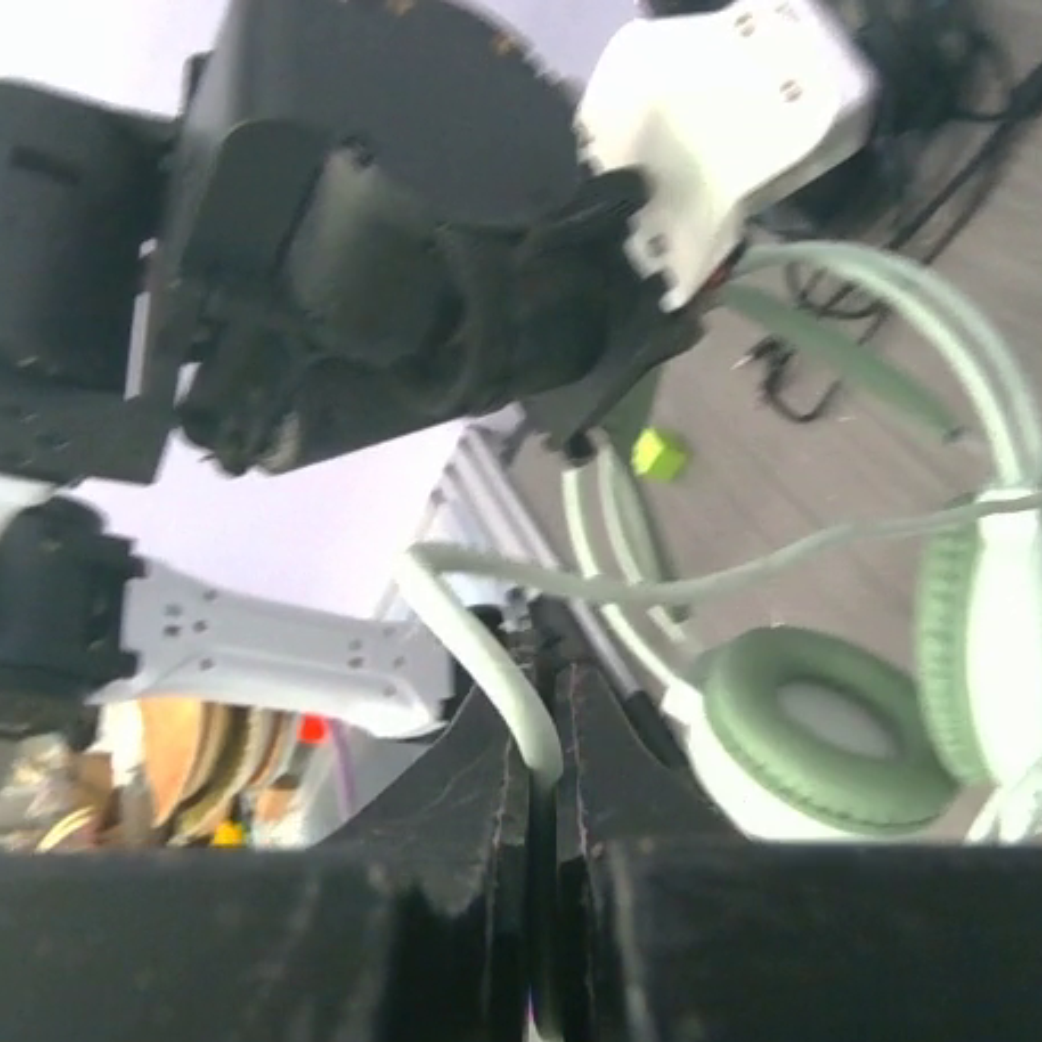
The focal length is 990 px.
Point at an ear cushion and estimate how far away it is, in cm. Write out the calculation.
Position in the image: (878, 796)
Opposite edges: (707, 660), (954, 798)
Size in pixels = √((954 - 707)² + (798 - 660)²) = 283 px
Actual size ≈ 10.1 cm
Depth = focal length × actual size / size in pixels = 990 × 10.1 / 283 = 35.3 cm
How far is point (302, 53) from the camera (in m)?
0.196
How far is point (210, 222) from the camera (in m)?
0.203
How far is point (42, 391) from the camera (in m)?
0.217
